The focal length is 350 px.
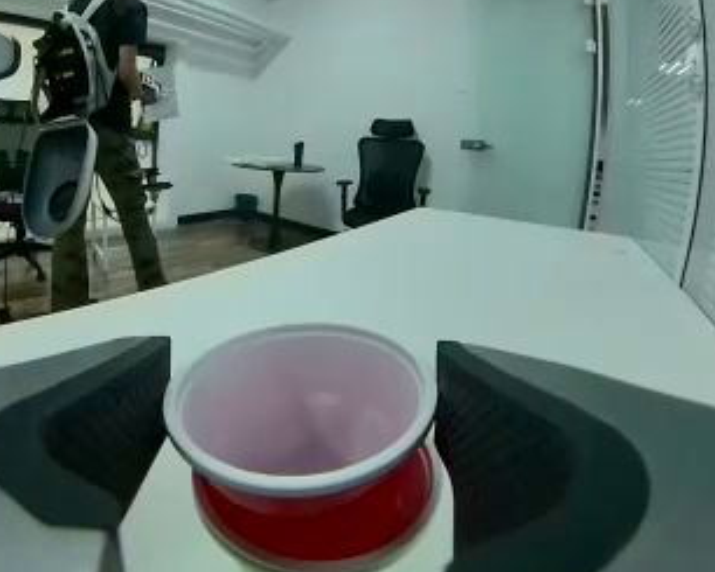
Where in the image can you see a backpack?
(68, 68)

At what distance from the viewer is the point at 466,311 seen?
454mm

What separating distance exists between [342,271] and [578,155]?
8.125 ft

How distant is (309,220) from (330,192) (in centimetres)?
40.1

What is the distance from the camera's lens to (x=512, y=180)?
252.6 cm

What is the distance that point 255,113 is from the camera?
355.6cm

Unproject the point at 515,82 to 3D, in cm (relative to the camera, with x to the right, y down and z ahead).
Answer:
(123.2, -141.7, 227.0)

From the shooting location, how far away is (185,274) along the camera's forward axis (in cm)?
244.3

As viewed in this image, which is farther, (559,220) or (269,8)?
(269,8)

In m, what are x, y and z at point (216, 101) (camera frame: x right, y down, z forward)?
(-1.517, -1.935, 3.239)

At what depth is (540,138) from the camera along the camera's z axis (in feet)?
7.62

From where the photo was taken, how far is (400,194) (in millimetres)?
2788

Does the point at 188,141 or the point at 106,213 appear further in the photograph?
the point at 188,141

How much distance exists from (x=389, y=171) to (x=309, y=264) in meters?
2.40

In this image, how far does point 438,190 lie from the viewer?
2.84 metres

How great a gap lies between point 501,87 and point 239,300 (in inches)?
106.92

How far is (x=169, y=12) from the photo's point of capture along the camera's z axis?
2.22 meters

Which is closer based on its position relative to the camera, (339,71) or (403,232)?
(403,232)
